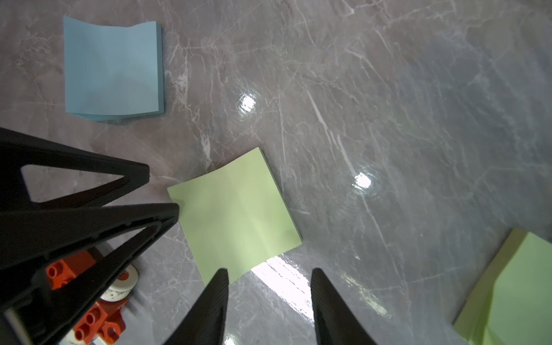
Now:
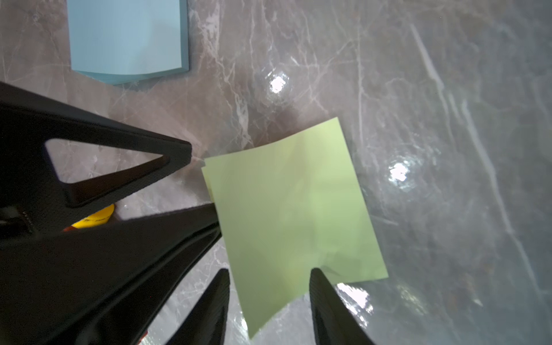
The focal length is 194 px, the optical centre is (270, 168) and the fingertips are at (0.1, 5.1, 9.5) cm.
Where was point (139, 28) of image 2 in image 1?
[123, 81]
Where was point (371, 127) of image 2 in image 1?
[290, 152]
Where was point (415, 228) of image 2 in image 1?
[320, 215]
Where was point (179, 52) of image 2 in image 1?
[157, 99]
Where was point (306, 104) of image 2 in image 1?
[249, 137]
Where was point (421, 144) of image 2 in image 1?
[319, 161]
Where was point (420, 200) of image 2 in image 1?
[321, 197]
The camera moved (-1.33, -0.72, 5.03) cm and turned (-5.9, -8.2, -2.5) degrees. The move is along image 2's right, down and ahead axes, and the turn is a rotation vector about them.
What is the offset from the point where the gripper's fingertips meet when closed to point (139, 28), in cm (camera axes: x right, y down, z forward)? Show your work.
In image 1: (123, 81)
Lens distortion: small
Without the rotation = (123, 81) rotated by (5.9, 8.2, 2.5) degrees = (161, 60)
Parallax in y = 60 − 28 = 32 px
Pixels from centre = 60 − 168 = -108 px
Depth = (focal length × move down − pixels from centre × move ahead) / parallax = (194 × (-0.72) − (-108) × 5.03) / 32 = (-139.68 − (-543.24)) / 32 = 403.56 / 32 = 12.6 cm
Right of the camera ≈ -8.5 cm
Down from the camera ≈ -8.5 cm
From the fingertips = (right, down, depth) − fingertips = (-8.5, -8.5, 12.6) − (0.1, 5.1, 9.5) = (-8.6, -13.6, 3.1) cm
Would the fingertips close on that exact spot? no
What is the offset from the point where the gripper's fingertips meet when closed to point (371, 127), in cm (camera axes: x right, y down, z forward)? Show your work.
In image 1: (290, 152)
Lens distortion: small
Without the rotation = (290, 152) rotated by (5.9, 8.2, 2.5) degrees = (320, 132)
Parallax in x = 320 − 371 = -51 px
Pixels from centre = 320 − 270 = 50 px
Depth = (focal length × move right − pixels from centre × move ahead) / parallax = (194 × (-1.33) − 50 × 5.03) / (-51) = (-258.02 − 251.5) / (-51) = -509.52 / (-51) = 10.0 cm
Right of the camera = (x − centre x) × depth / focal length = (371 − 270) × 10.0 / 194 = 5.2 cm
Down from the camera = (y − centre y) × depth / focal length = (127 − 168) × 10.0 / 194 = -2.1 cm
From the fingertips = (right, down, depth) − fingertips = (5.2, -2.1, 10.0) − (0.1, 5.1, 9.5) = (5.1, -7.2, 0.5) cm
Would the fingertips close on that exact spot? no
